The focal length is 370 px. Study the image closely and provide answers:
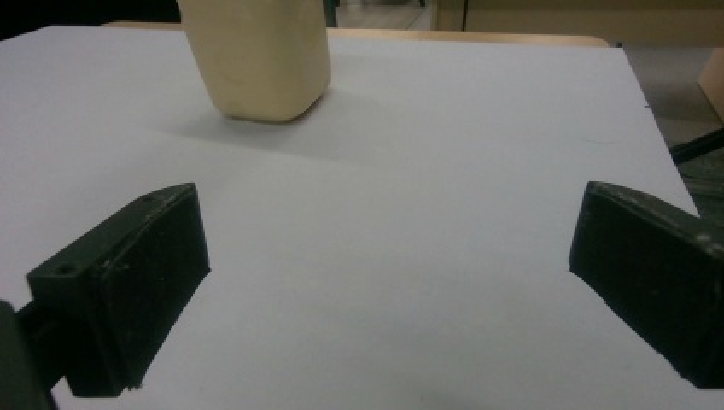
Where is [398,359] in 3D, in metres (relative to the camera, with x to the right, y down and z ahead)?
(0.014, 0.059, 0.141)

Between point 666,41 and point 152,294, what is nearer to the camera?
point 152,294

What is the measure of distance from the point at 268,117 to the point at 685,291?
10.52 inches

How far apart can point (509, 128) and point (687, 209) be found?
4.30 inches

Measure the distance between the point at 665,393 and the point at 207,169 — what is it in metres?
0.257

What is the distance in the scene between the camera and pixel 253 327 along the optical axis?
157 millimetres

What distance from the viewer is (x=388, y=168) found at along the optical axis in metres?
0.235

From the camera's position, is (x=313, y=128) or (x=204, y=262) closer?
(x=204, y=262)

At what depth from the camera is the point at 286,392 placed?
13.6 cm

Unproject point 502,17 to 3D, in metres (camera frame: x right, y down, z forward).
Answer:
(0.541, -0.713, 1.410)

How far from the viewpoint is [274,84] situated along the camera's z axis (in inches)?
10.40

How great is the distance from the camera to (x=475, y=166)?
0.229 m

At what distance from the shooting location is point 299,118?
0.972ft

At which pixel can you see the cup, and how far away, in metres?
(258, 58), 0.252 metres

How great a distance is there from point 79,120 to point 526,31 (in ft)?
4.954

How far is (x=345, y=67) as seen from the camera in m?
0.369

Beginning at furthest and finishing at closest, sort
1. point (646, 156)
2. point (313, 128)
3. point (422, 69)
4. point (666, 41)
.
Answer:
point (666, 41)
point (422, 69)
point (313, 128)
point (646, 156)

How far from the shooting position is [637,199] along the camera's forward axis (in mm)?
78
